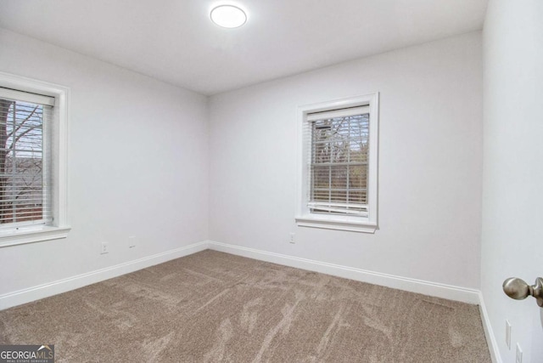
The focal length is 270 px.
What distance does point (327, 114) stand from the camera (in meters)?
3.44

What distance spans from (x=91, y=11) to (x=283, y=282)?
10.4 ft

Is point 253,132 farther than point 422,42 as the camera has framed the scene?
Yes

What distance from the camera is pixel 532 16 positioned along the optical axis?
1030 millimetres

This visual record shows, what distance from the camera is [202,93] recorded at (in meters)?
4.36

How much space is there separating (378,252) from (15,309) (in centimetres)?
358

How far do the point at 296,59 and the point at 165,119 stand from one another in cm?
203

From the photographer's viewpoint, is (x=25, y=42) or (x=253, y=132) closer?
(x=25, y=42)

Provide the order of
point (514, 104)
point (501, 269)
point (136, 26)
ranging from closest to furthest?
1. point (514, 104)
2. point (501, 269)
3. point (136, 26)

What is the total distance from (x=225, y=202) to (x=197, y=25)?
2594mm

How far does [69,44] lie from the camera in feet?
9.06

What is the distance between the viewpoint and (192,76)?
3617mm

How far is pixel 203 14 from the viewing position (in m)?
2.27

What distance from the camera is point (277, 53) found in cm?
295

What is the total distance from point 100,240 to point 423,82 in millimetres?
3990

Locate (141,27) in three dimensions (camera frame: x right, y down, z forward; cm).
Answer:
(-120, -142, 246)

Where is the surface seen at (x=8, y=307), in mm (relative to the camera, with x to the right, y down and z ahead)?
(-2414, 1151, 2441)

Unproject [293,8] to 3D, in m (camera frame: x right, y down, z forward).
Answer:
(0.18, -1.41, 2.17)

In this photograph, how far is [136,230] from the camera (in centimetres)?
351

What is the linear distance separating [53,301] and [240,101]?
328 cm

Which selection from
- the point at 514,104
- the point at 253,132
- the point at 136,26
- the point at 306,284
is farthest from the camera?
the point at 253,132

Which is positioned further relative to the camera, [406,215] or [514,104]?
[406,215]

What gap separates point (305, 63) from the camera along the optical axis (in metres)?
3.22
